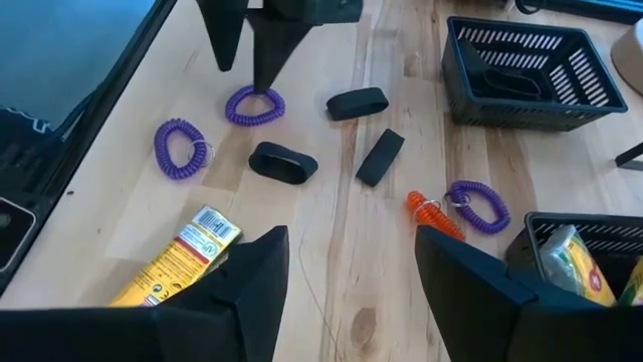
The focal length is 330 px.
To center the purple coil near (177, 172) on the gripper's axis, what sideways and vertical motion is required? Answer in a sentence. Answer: Move 5.3 inches to the left and 1.3 inches down.
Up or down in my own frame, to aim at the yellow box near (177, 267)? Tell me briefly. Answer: Down, in its own frame.
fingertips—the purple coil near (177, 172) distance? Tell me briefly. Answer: Close to 8.2 inches.
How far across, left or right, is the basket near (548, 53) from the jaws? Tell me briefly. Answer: Should be 9.3 inches to the right.
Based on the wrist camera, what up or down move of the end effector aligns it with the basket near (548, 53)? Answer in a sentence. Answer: Shift 2.4 inches up to line up.
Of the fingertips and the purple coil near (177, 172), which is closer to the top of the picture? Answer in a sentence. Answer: The purple coil near (177, 172) is nearer the top of the picture than the fingertips.
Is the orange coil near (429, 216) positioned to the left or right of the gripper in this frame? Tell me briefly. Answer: Should be right.
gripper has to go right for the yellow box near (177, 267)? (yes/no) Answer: no
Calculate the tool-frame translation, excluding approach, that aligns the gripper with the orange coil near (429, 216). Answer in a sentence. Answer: To center the orange coil near (429, 216) on the tool axis, the gripper moves 2.9 inches to the right and 2.7 inches down.
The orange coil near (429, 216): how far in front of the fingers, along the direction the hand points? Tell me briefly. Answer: Approximately 5.8 inches.
